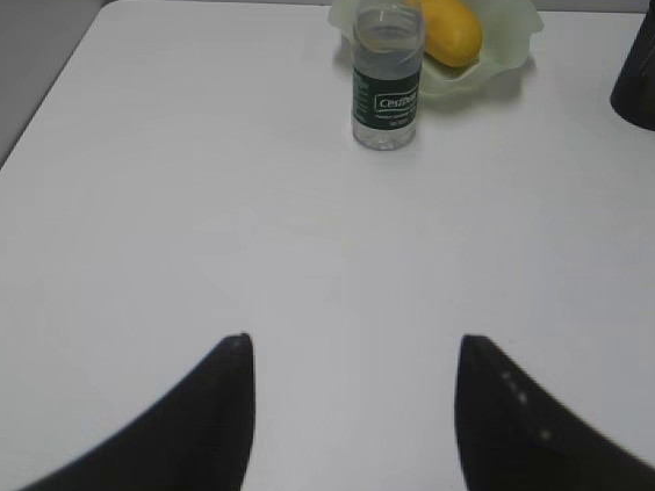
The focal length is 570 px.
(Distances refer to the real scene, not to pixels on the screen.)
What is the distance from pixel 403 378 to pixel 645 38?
0.375 metres

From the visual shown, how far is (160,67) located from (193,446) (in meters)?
0.581

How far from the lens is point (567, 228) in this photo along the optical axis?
1.495 feet

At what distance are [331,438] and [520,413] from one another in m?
0.280

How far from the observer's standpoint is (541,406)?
0.088m

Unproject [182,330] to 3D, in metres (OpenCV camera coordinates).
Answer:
(-0.099, 0.058, 0.398)

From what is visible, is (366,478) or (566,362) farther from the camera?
(566,362)

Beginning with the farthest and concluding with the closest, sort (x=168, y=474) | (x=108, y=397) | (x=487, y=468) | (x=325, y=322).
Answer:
(x=325, y=322), (x=108, y=397), (x=487, y=468), (x=168, y=474)

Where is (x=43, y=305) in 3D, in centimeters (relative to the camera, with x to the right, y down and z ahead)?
(-20.0, 4.2, 41.2)

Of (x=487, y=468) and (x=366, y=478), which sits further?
(x=366, y=478)

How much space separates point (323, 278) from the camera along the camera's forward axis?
0.425 m

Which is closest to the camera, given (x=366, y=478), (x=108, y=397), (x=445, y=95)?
(x=366, y=478)

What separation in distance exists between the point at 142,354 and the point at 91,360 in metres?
0.032

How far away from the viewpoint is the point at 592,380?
14.68 inches

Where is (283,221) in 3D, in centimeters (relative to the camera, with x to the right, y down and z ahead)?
(-3.5, -2.0, 46.2)

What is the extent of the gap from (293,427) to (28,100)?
0.408 m

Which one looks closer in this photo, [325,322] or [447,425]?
[447,425]

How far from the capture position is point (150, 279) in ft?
1.398

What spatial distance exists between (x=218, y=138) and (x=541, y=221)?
293 millimetres

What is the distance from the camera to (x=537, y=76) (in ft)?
1.930

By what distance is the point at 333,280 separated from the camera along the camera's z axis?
42.4 centimetres

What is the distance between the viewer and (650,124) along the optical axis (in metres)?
0.528

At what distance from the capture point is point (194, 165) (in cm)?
50.4
